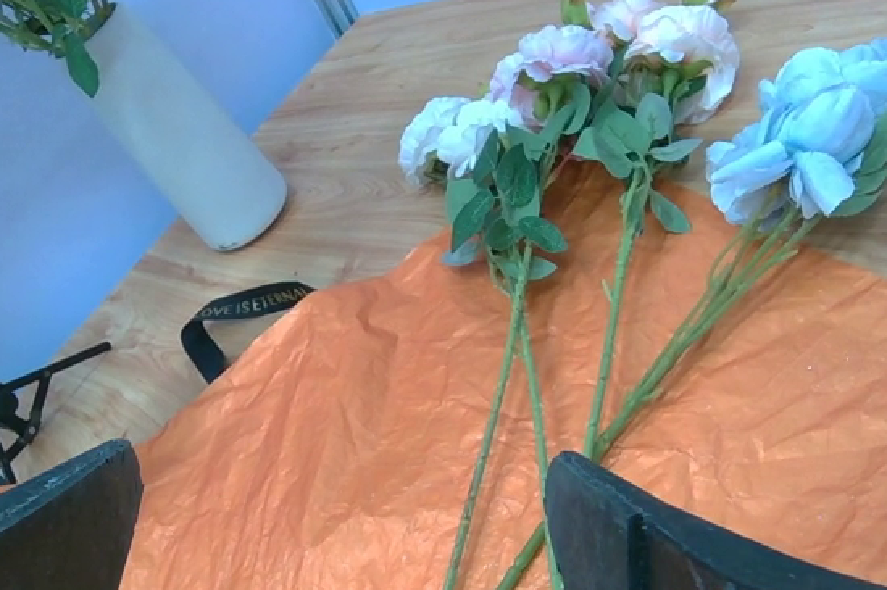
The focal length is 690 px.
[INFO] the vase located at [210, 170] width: 0.088 m
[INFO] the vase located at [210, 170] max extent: 0.207 m
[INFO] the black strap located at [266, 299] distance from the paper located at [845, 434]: 0.407 m
